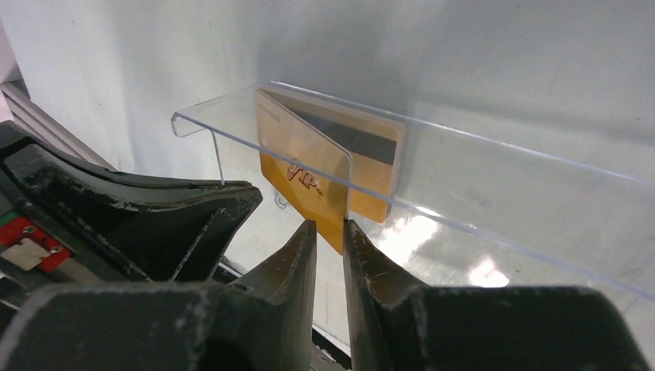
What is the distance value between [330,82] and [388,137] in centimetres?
4.1

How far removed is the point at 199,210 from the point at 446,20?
0.140m

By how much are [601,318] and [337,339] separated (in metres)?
0.289

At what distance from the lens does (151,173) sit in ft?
1.055

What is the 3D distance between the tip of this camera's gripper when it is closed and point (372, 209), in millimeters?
41

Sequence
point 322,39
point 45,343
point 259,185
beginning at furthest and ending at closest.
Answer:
1. point 259,185
2. point 322,39
3. point 45,343

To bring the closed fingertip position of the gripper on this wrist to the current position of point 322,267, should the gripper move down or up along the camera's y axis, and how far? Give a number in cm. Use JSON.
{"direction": "down", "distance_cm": 4.4}

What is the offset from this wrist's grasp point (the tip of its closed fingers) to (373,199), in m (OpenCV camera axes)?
(0.024, -0.010, 0.029)

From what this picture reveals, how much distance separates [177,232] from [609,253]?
192 millimetres

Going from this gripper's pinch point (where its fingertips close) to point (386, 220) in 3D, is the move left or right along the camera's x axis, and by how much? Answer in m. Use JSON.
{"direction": "right", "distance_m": 0.033}

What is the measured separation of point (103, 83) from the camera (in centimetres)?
28.8

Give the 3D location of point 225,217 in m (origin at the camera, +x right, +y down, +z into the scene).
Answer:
(-0.059, 0.017, 0.185)

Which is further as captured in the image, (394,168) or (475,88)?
(394,168)

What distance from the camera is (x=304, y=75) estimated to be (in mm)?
174

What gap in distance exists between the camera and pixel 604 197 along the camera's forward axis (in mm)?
128

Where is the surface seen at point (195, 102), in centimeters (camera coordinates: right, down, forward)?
(-9.5, -5.9, 23.3)

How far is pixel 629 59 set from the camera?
0.346 ft

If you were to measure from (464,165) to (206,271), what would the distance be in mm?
143

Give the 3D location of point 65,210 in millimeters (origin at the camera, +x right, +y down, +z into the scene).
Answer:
(-86, 8, 106)

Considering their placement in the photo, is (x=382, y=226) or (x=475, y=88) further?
(x=382, y=226)

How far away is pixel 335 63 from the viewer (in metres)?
0.161

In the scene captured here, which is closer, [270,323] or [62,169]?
[270,323]

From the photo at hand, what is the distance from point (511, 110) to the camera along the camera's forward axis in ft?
0.429

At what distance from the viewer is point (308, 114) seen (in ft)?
0.583

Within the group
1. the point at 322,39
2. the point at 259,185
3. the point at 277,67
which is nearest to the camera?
the point at 322,39

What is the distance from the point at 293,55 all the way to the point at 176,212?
0.320ft

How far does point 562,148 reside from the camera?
128mm
